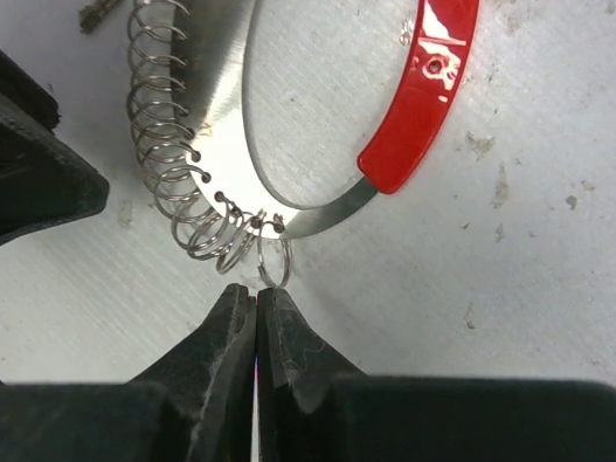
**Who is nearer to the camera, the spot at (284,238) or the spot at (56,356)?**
the spot at (284,238)

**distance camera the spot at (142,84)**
17.8cm

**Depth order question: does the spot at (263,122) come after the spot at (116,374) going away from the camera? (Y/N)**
N

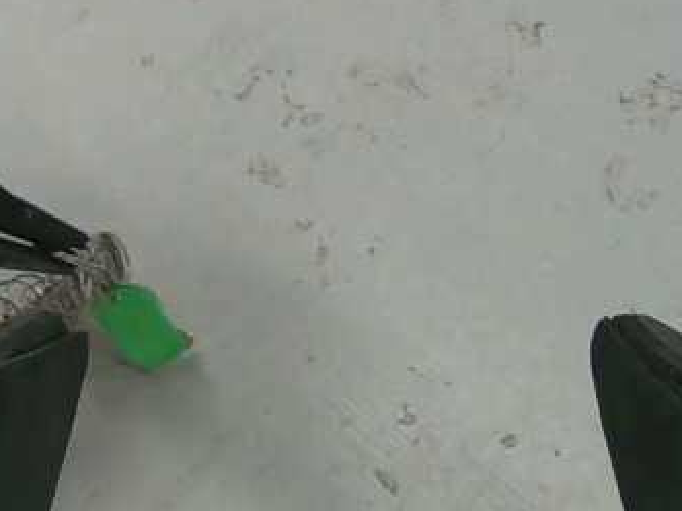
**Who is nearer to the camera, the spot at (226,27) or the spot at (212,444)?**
the spot at (212,444)

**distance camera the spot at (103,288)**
31.3cm

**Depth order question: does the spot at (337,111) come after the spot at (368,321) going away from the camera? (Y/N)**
Y

